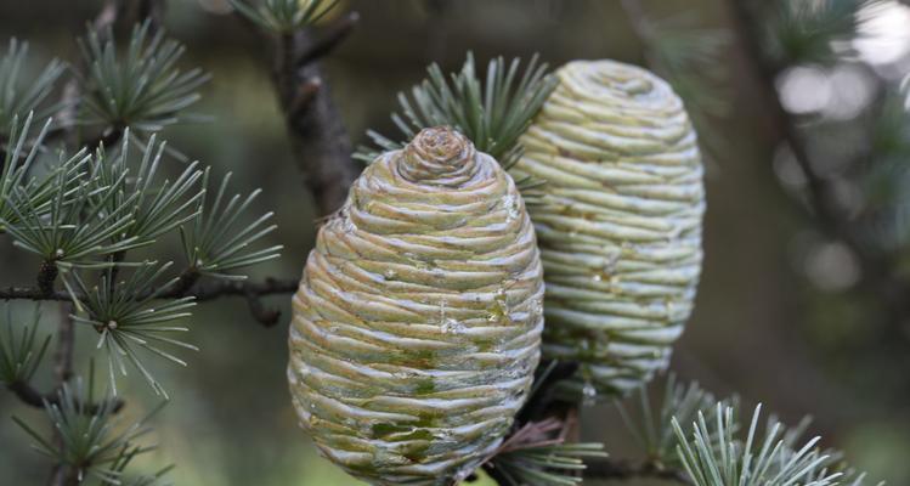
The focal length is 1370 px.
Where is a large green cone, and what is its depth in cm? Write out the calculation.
Position in the image: (615, 221)
Opposite edges: (610, 61), (620, 391)
Size in pixels = √((620 - 610)² + (391 - 61)²) = 330 px
True size ≈ 8.7 cm
Distance from the camera = focal length × true size / size in pixels = 1370 × 8.7 / 330 = 36.1 cm
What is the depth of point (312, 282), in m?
0.323
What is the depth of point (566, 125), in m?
0.361
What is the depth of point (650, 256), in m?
0.359
